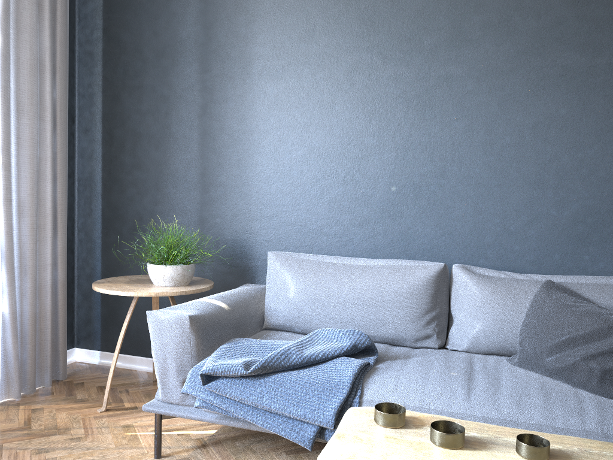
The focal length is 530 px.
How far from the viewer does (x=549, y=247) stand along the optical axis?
8.15 ft

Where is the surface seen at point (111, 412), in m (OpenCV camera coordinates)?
(-0.94, 0.84, 2.56)

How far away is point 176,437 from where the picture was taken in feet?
7.60

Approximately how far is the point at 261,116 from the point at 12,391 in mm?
1908

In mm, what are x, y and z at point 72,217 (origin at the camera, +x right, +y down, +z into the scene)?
(-1445, -132, 3281)

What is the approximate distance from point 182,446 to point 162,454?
10 cm

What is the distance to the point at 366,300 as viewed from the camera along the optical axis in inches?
93.0

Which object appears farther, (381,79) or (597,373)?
(381,79)

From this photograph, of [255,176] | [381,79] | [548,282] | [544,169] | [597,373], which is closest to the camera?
[597,373]

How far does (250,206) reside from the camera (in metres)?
2.94

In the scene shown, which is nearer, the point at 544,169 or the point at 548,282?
the point at 548,282

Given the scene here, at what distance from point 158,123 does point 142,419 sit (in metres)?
1.63

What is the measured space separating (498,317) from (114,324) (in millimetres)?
2255

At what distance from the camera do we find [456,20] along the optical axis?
2556 millimetres

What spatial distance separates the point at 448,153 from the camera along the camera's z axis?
2601mm

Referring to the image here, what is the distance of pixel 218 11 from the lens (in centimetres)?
293

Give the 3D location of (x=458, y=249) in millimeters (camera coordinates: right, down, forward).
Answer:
(749, 54, 2611)

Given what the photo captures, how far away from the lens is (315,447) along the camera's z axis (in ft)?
7.44

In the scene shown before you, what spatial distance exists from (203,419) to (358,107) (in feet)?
5.47

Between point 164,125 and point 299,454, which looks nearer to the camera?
point 299,454

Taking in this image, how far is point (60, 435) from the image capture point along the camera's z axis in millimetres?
2304

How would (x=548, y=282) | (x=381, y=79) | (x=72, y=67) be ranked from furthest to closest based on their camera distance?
1. (x=72, y=67)
2. (x=381, y=79)
3. (x=548, y=282)

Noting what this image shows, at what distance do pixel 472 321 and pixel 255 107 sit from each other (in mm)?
1585
